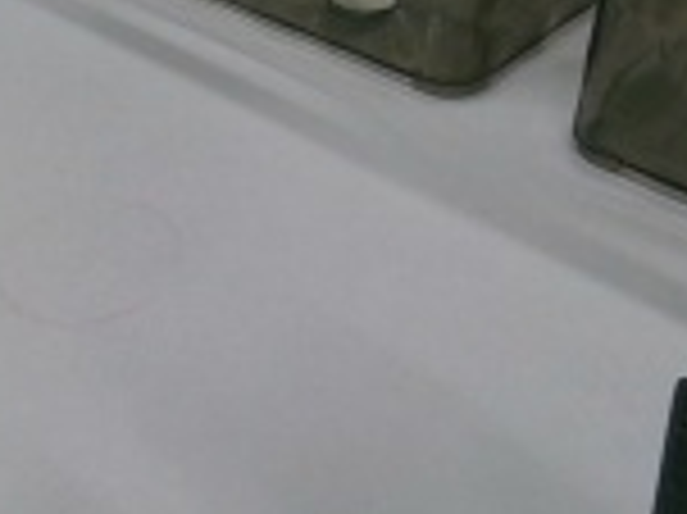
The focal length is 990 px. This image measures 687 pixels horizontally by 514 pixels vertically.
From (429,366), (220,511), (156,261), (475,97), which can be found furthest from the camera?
(475,97)

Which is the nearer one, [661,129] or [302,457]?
[302,457]

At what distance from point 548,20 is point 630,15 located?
0.180 ft

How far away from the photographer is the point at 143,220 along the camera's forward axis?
0.693 ft

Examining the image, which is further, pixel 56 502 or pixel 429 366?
pixel 429 366

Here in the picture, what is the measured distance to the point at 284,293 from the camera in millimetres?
193

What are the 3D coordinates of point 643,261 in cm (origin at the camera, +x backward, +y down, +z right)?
(-19.7, 0.1, 5.5)

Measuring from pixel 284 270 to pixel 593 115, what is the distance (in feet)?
0.243

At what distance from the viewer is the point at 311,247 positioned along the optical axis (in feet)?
0.665

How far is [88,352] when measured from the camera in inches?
7.17

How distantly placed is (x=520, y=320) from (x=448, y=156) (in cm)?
5.1

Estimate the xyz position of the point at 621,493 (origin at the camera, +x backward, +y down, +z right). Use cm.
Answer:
(-15.8, 3.7, 4.2)

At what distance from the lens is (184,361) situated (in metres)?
0.180

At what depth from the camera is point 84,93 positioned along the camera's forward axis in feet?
0.820

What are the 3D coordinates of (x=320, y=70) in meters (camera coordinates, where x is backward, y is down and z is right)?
(-0.252, -0.046, -0.007)

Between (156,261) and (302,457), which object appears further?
(156,261)

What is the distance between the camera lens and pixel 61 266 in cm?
20.1

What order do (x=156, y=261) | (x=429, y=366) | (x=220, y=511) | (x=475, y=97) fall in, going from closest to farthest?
(x=220, y=511) < (x=429, y=366) < (x=156, y=261) < (x=475, y=97)

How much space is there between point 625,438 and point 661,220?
0.056 m

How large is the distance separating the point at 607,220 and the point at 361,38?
80 millimetres

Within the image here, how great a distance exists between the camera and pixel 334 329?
0.608 feet

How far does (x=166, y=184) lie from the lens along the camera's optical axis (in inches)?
8.66
